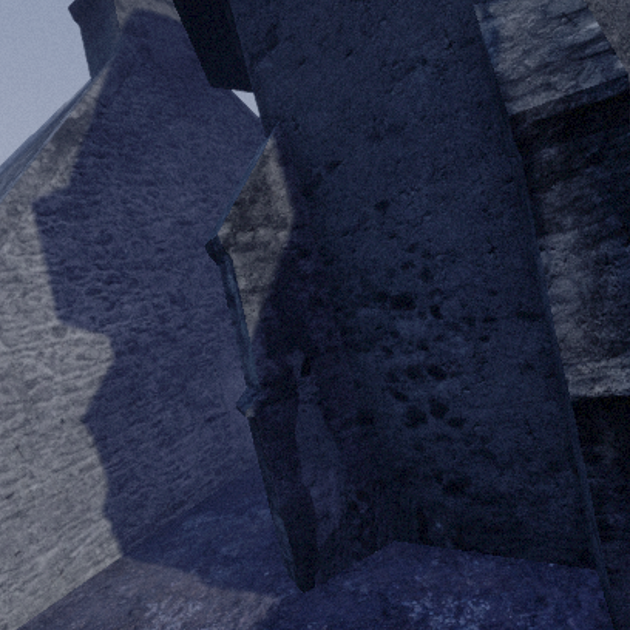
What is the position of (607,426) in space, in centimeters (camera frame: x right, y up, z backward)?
(198, -77, -324)

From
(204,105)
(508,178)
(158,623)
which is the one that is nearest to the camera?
(508,178)

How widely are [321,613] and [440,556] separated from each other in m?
1.48

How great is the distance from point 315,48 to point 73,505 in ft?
22.4

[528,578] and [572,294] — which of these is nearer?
[572,294]

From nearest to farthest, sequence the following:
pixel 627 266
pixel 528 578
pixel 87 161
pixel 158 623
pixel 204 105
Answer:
pixel 627 266 → pixel 528 578 → pixel 158 623 → pixel 87 161 → pixel 204 105

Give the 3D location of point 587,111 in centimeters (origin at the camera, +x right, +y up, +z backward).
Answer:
(170, 125, -314)

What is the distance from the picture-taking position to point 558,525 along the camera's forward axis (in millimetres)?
4674

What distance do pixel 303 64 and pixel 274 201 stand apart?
55.3 inches

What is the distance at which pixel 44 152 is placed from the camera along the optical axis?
8.03m

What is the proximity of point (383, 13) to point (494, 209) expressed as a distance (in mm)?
2061

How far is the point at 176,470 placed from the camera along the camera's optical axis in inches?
342

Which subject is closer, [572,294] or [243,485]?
[572,294]

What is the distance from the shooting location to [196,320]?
972cm

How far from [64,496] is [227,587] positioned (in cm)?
291

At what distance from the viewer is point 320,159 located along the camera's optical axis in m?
5.45

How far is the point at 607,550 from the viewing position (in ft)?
10.9

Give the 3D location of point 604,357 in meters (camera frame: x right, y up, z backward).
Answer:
(1.97, -0.30, -3.29)

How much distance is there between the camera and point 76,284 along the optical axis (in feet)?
25.9

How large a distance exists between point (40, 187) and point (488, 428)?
7.26 meters

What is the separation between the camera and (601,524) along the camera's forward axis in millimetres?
3319

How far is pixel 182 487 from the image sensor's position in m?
8.71

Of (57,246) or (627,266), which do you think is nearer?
(627,266)
